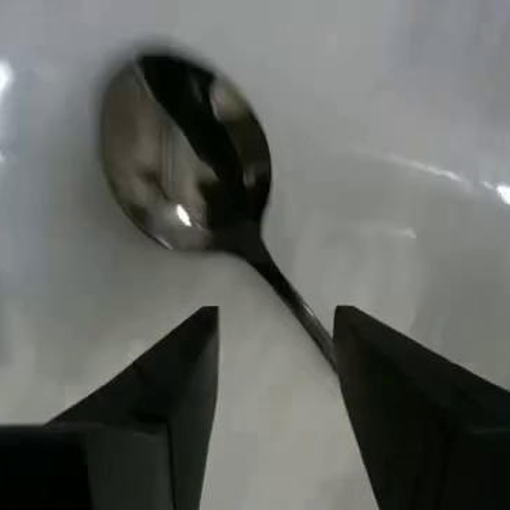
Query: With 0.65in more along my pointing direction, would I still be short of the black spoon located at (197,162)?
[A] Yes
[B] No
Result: [A] Yes
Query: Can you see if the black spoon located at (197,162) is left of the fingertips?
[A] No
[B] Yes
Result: [B] Yes
